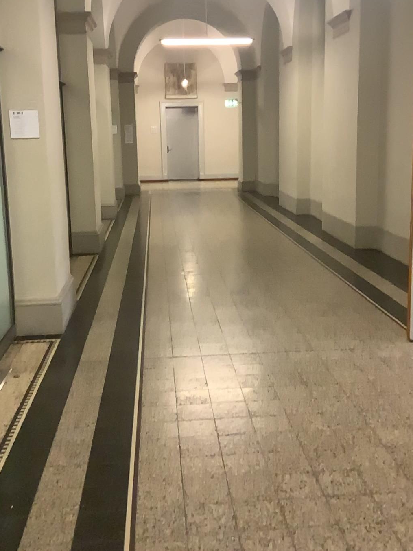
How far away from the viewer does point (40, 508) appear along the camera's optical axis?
9.08ft

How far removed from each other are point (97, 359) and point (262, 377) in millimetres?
1187

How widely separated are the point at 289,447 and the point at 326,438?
212mm

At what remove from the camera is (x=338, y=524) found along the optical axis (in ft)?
8.62

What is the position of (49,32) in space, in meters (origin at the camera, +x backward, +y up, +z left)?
(-4.75, 1.81, 1.18)

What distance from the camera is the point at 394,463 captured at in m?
3.07

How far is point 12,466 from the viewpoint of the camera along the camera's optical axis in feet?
10.2

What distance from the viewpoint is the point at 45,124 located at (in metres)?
4.84

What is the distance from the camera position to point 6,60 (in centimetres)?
476

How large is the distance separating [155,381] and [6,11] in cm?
289

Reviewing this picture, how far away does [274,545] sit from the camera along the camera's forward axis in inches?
98.7

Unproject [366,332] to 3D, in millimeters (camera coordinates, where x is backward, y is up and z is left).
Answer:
(-4943, -426, -1210)

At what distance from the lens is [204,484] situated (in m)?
2.94

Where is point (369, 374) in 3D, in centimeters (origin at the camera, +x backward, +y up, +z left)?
(-414, -62, -103)

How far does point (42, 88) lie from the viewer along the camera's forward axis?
188 inches
